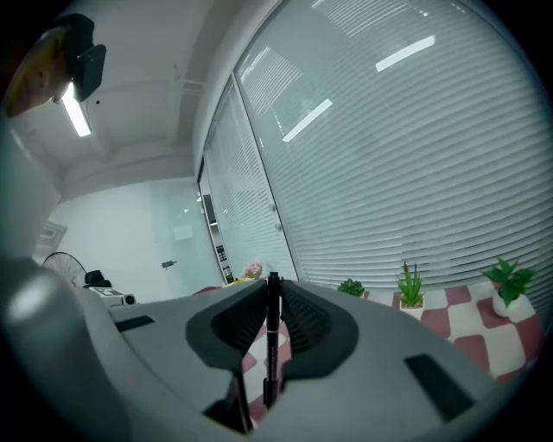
<question>What is the Euclidean distance between point (231, 111) and point (278, 143)? I need it in centimeters.</question>
<answer>66.0cm</answer>
<question>Depth-wise, point (356, 275) or point (301, 180): which comes first?</question>
<answer>point (356, 275)</answer>
<question>Can you tell how far point (231, 111) is from the camera? I need it in centimeters.</question>
<answer>80.6cm</answer>
<question>Camera distance of point (209, 123)? I need it in centimeters.</question>
<answer>111.9cm</answer>
<question>How distant is point (193, 161) from point (356, 275)? I need it in centimeters.</question>
<answer>297.7cm</answer>
